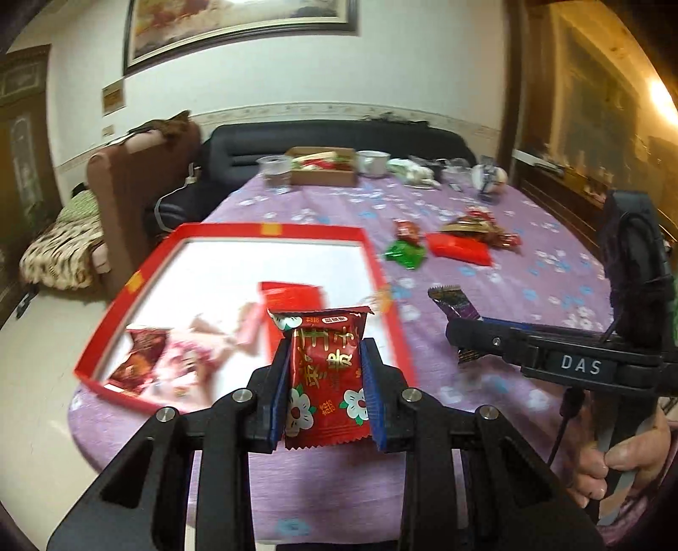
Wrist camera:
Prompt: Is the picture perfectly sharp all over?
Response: No, parts are blurry.

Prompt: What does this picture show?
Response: A gripper holds a red snack packet over a table with a purple floral cloth, where a red-rimmed white tray and other wrapped snacks sit, while a second gripper marked DAS holds a small dark packet on the right.

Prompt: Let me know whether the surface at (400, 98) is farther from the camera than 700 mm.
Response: Yes.

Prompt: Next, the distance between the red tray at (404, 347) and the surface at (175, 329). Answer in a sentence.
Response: They're about 189 mm apart.

